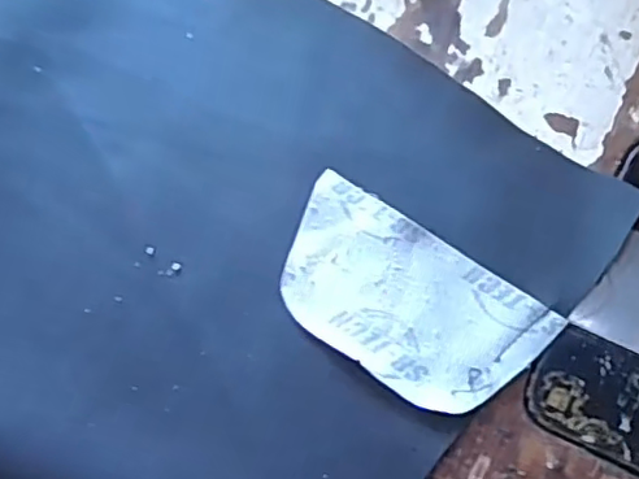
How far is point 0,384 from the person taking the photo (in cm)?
41.8

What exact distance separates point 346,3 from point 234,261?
17.5 cm

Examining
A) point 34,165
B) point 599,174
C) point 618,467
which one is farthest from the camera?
point 34,165

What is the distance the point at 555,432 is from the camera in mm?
376

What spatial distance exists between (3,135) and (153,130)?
0.084 meters

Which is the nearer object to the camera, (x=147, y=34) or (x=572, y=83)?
(x=572, y=83)

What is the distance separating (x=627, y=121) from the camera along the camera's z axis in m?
0.415

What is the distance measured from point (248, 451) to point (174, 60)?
9.34 inches

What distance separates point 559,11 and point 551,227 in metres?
0.137

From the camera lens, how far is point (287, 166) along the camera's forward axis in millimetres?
434

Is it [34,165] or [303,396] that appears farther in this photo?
[34,165]

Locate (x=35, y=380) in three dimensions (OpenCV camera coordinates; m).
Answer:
(-0.150, 0.077, 0.418)

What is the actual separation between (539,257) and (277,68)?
0.636 feet

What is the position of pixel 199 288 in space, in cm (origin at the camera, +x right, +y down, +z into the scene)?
(-6.5, 2.8, 42.5)

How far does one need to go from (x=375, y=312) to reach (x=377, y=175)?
0.079 meters

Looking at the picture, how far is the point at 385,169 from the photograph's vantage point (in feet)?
1.403

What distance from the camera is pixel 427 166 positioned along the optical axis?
42.6 centimetres

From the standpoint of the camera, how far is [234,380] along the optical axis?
0.405m

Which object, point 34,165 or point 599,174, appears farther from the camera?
point 34,165

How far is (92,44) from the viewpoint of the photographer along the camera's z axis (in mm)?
473

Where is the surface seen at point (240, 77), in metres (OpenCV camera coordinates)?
(-0.045, -0.097, 0.460)

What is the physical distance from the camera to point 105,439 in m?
0.406

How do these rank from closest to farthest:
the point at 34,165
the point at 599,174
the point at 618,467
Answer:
the point at 618,467 → the point at 599,174 → the point at 34,165
